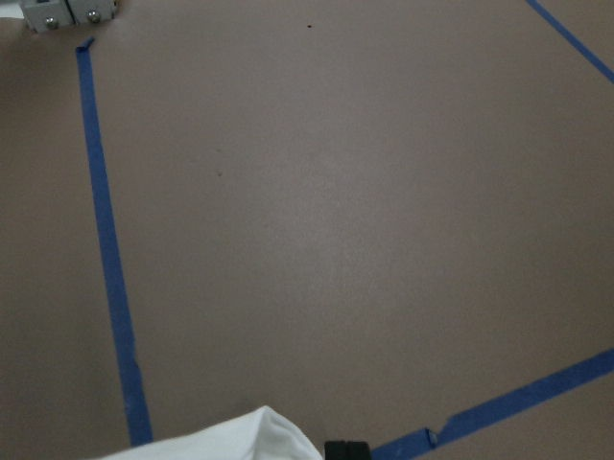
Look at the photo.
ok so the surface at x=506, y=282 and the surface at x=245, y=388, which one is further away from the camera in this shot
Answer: The surface at x=506, y=282.
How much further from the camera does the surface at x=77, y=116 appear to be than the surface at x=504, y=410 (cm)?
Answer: ~10.0 cm.
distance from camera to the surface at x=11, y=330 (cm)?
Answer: ~22.9 cm.
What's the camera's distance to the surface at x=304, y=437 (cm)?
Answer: ~19.9 cm.
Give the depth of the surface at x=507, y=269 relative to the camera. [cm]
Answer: ~25.7 cm.
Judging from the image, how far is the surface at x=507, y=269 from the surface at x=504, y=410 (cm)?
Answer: ~8.0 cm.
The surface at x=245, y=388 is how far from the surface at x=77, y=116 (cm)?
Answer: ~22.9 cm.
